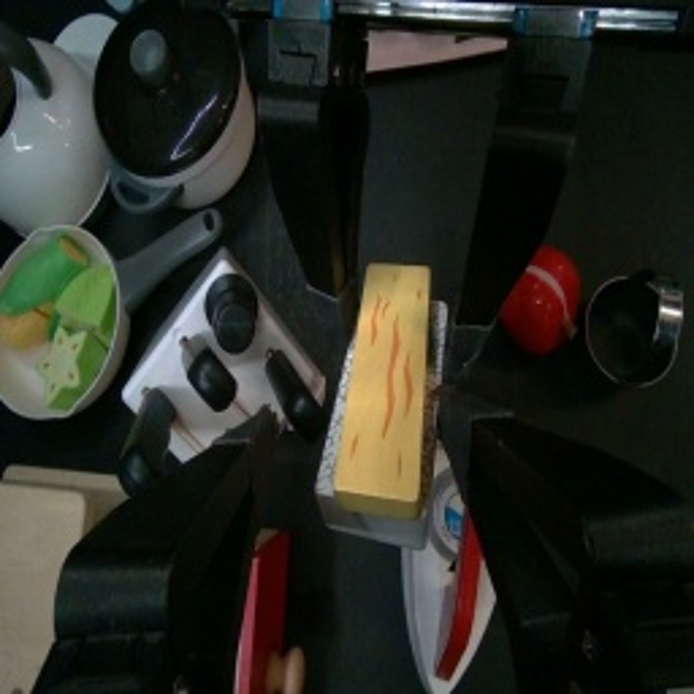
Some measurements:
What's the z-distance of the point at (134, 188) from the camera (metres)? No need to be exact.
Its depth is about 0.32 metres.
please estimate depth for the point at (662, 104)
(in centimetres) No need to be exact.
Close to 34 centimetres.
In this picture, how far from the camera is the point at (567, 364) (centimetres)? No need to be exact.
The camera is 32 centimetres from the point at (567, 364).
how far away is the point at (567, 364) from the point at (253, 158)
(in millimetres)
Roughly 287 millimetres.
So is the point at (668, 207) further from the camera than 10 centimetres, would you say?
yep
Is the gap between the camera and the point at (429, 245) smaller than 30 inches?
yep
